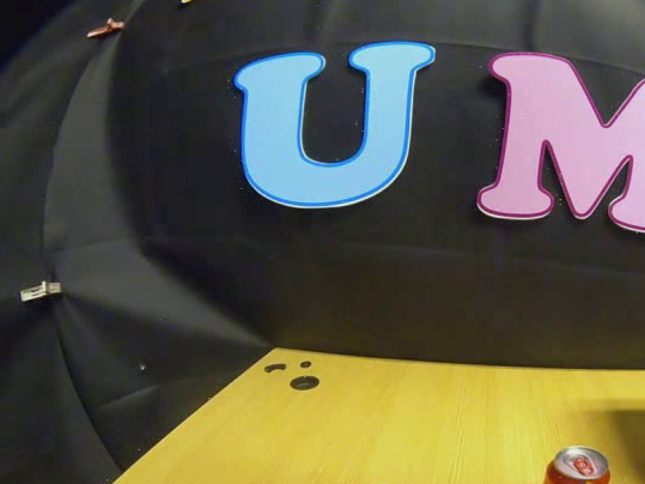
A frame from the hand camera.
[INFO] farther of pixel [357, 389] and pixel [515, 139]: Pixel [357, 389].
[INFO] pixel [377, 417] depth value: 49.9cm.
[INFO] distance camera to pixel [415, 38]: 53.2cm.
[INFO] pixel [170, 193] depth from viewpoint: 75.5cm.
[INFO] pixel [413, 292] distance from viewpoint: 62.3cm.
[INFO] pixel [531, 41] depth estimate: 45.9cm.
